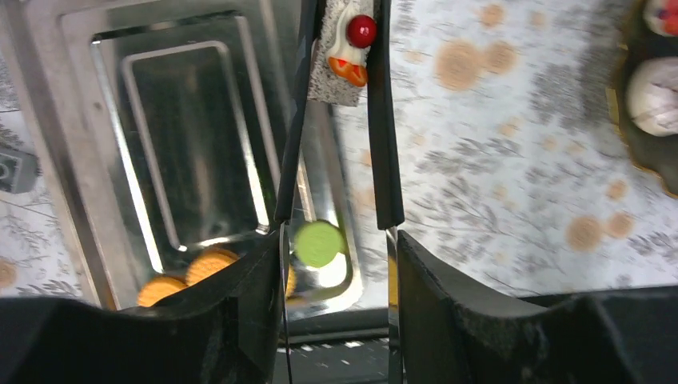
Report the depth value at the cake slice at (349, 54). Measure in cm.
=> 14.4
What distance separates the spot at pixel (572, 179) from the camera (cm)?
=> 35.0
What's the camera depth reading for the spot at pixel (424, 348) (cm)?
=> 8.9
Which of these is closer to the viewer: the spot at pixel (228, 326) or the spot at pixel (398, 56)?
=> spot at pixel (228, 326)
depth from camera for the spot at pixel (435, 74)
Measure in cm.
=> 32.3
